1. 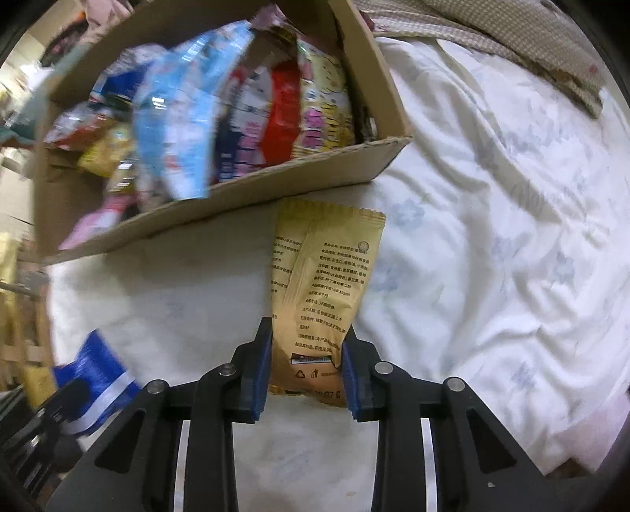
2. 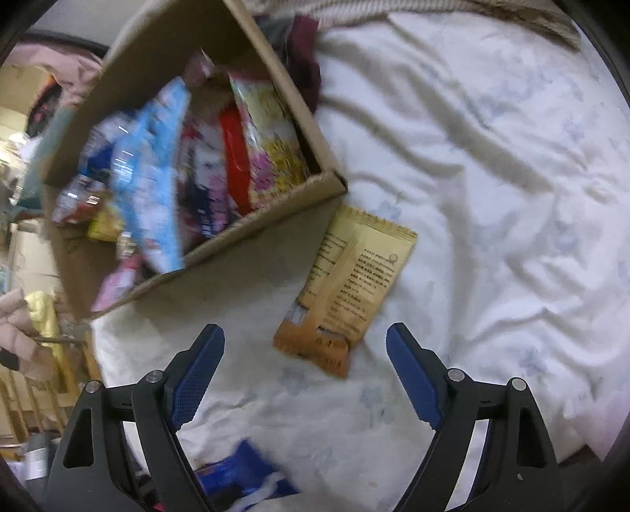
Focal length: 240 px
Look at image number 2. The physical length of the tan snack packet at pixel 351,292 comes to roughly 4.1 inches.
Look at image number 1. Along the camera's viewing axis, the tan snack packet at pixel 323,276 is 4.3 inches out.
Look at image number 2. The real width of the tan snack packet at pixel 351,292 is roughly 2.0 inches.
